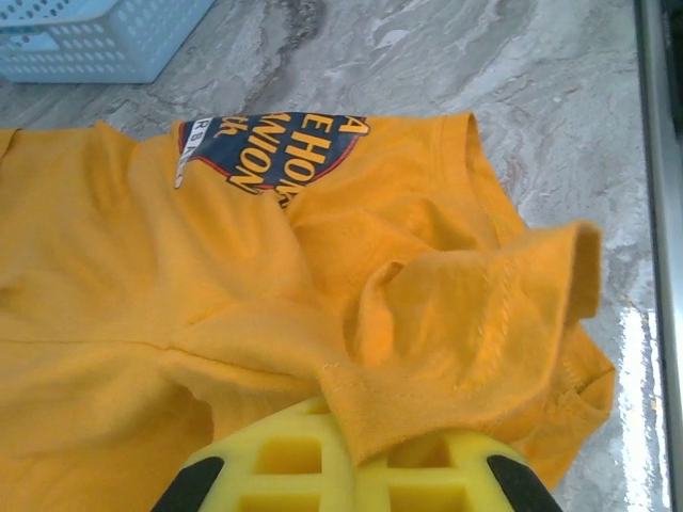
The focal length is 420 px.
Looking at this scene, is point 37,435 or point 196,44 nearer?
point 37,435

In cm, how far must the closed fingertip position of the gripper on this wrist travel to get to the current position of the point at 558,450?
14.2

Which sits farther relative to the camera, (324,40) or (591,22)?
(324,40)

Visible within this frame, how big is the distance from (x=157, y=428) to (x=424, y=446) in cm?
19.3

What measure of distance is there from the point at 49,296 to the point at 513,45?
0.412 meters

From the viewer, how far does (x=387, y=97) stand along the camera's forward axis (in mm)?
355

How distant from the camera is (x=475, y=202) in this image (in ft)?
0.854

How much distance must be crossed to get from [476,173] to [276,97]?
208 mm

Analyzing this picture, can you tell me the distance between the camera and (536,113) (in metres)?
0.310

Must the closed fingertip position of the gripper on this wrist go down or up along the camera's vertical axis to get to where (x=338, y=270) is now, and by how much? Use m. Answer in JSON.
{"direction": "up", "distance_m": 0.027}

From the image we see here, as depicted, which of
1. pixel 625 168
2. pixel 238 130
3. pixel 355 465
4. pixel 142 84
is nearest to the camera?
pixel 355 465

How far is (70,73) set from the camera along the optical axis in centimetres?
46.9

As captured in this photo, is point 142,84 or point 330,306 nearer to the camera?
point 330,306

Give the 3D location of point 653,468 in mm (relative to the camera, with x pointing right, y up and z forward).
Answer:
(138, -95, 186)

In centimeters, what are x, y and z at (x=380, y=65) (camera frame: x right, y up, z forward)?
(3.1, 17.4, 38.0)

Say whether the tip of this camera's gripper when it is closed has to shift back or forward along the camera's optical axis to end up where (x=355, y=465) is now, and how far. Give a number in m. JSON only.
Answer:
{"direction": "back", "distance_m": 0.032}

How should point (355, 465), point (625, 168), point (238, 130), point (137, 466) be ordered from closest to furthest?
point (355, 465) < point (137, 466) < point (625, 168) < point (238, 130)

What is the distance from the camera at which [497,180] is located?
0.912 feet

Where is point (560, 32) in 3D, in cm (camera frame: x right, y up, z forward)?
(18.1, 19.0, 35.0)

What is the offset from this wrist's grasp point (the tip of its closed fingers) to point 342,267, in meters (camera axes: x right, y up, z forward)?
(-0.004, 0.029, 0.154)

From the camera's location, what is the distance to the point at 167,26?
453mm

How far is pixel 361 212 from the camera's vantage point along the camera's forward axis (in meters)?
0.259

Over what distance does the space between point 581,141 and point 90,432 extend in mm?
350

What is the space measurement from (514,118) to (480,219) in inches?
4.42

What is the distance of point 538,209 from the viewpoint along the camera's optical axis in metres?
0.267

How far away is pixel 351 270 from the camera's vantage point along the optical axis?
0.245 m

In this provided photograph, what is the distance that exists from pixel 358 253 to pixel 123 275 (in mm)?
165
